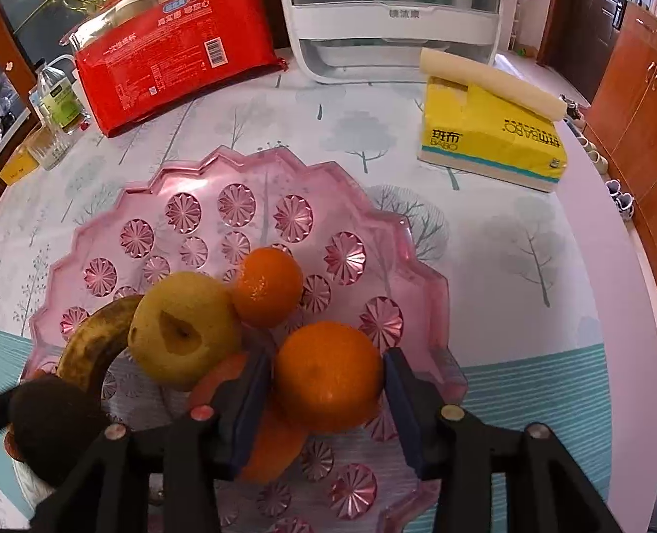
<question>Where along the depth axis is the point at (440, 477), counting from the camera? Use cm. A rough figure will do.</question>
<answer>Approx. 6 cm</answer>
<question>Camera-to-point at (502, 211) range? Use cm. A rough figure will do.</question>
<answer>Approx. 22 cm</answer>
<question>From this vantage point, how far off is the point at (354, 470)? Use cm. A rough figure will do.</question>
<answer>Approx. 12 cm</answer>
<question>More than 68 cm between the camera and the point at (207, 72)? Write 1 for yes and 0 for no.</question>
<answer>0</answer>
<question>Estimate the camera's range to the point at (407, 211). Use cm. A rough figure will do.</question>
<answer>Approx. 23 cm</answer>
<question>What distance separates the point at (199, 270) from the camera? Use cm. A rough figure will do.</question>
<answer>Approx. 21 cm</answer>
